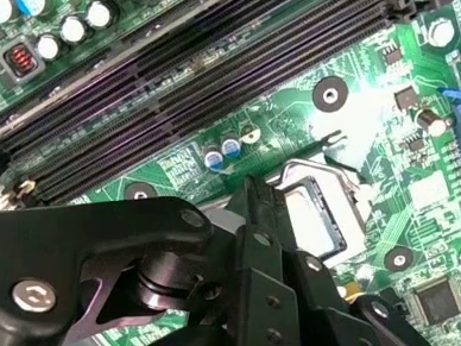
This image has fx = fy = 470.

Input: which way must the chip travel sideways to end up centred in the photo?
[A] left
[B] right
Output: A
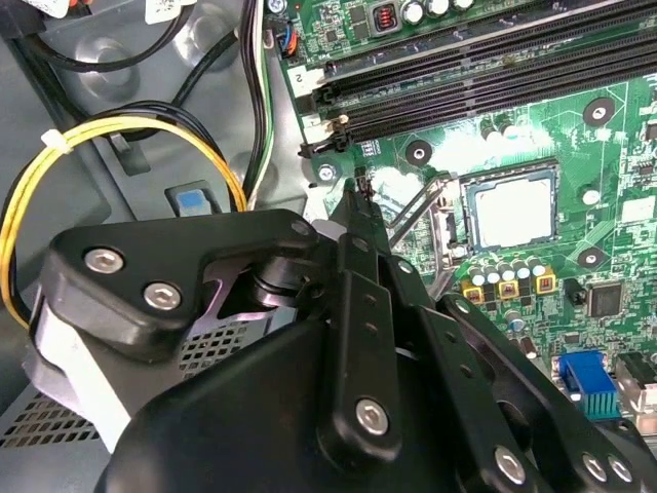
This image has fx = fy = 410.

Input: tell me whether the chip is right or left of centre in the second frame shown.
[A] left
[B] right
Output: B
